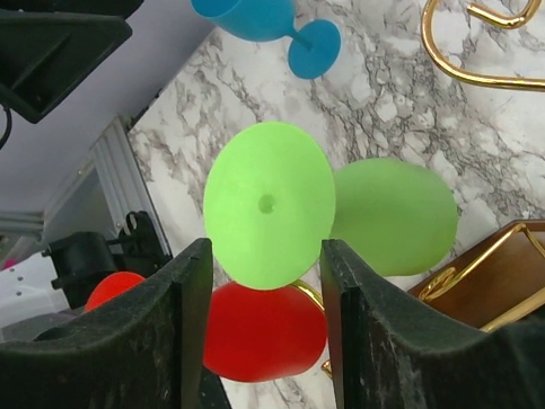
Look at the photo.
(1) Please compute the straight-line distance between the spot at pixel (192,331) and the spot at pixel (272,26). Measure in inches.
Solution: Approx. 15.1 inches.
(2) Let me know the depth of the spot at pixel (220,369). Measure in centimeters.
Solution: Approx. 30.4 centimeters.
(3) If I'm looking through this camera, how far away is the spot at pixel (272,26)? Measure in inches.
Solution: Approx. 17.0 inches.
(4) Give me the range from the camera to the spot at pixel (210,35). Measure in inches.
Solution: Approx. 25.8 inches.
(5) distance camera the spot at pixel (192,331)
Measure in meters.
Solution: Approx. 0.108 meters.
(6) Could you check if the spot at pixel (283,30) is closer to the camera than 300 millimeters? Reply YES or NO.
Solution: NO.
